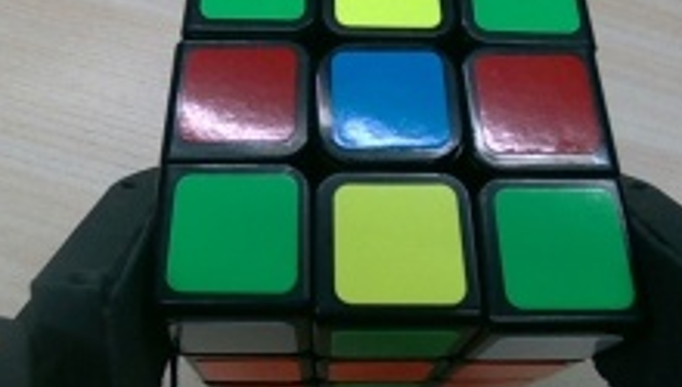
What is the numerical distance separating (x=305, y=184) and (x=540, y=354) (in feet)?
0.117

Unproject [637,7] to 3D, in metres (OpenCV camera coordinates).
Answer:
(0.079, -0.050, 0.179)

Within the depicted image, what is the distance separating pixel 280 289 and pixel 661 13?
0.498 ft

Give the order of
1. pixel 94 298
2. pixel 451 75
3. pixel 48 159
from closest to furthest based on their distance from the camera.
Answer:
1. pixel 94 298
2. pixel 451 75
3. pixel 48 159

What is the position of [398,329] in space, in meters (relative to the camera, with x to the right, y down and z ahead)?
(0.006, 0.014, 0.073)

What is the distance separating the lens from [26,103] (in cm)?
16.2

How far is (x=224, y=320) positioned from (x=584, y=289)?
39 millimetres

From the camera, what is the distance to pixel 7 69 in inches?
6.54

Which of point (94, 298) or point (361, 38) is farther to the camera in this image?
point (361, 38)

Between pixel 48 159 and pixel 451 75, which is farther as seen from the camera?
pixel 48 159

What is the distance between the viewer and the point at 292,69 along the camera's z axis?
0.085 meters

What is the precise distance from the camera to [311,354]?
84 mm

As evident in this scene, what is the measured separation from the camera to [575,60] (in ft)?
0.286

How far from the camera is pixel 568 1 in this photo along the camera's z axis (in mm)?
91

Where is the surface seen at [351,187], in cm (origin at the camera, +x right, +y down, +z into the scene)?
(0.1, -0.1, 7.8)

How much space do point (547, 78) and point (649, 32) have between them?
0.356 feet

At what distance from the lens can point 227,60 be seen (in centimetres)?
8.4

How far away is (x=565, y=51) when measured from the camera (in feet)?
0.288

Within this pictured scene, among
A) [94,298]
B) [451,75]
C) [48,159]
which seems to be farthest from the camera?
[48,159]

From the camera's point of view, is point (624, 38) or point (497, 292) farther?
point (624, 38)

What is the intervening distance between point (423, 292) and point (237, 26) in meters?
0.041

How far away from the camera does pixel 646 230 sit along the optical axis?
80mm
